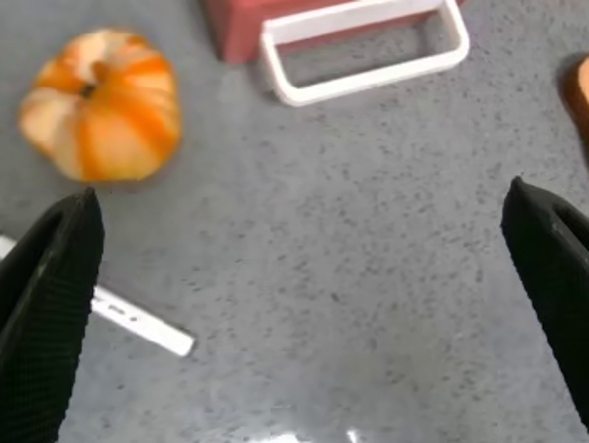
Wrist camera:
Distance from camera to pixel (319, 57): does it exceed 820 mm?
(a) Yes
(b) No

b

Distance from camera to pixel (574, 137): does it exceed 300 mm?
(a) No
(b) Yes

b

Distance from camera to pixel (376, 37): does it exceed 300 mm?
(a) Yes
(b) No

a

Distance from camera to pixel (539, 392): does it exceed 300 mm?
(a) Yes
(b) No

a

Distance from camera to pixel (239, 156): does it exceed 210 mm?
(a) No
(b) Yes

b

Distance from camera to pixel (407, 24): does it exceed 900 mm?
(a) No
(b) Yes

a

